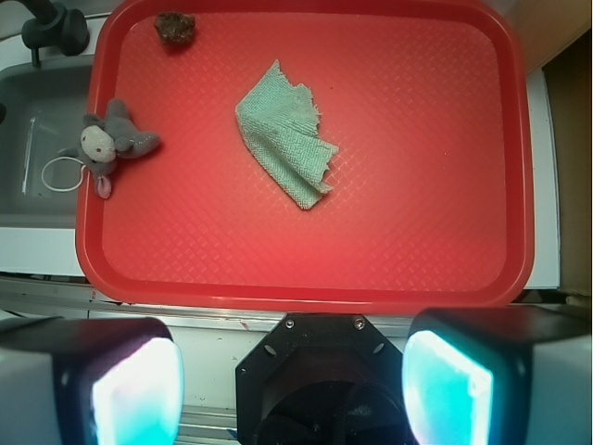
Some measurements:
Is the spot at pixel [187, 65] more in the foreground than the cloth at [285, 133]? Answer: no
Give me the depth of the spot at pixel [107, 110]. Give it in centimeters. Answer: approximately 27.3 centimeters
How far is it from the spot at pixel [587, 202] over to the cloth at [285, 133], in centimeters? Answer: approximately 28.0 centimeters
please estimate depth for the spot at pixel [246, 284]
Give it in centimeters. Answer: approximately 28.1 centimeters
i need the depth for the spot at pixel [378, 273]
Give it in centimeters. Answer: approximately 27.8 centimeters
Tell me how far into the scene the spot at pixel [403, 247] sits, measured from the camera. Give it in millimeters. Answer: approximately 278 millimeters
